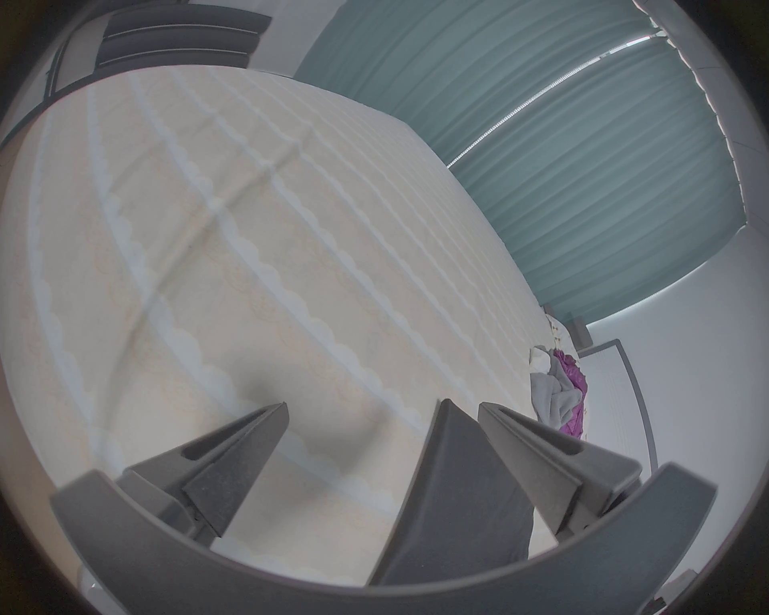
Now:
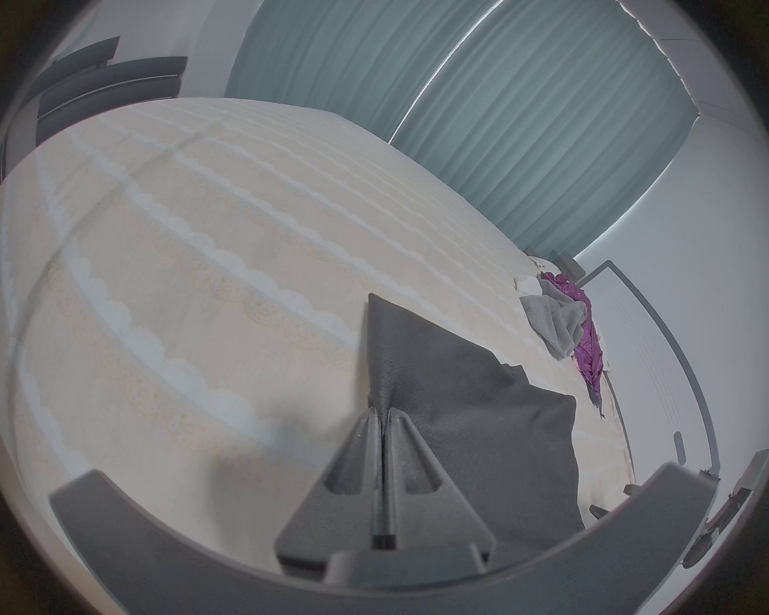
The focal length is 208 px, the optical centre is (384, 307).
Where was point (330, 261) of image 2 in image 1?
[416, 355]
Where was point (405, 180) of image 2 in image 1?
[464, 231]
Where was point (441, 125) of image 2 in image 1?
[503, 166]
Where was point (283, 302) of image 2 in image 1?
[388, 400]
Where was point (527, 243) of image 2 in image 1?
[547, 299]
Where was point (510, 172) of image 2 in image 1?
[553, 229]
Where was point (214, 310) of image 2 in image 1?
[344, 411]
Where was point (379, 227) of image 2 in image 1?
[447, 308]
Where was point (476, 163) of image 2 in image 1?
[524, 211]
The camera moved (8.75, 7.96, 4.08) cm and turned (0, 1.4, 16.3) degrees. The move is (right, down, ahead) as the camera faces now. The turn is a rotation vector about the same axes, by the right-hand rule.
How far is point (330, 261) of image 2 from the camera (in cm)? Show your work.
In image 1: (416, 355)
Lens distortion: small
With the camera's turn undone = (416, 355) rotated by (0, -1.4, -16.3) degrees = (423, 345)
Shift in x = 423 - 330 = 93 px
Pixels from centre = 423 - 384 = 39 px
Depth = (focal length * move right - pixels from centre * move ahead) / shift = (208 * 8.75 - 39 * 4.08) / 93 = (1820 - 159.12) / 93 = 1660.88 / 93 = 17.9 cm
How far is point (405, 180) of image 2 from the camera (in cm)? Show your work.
In image 1: (464, 231)
Lens distortion: too large to triangulate
Depth: about 51.8 cm
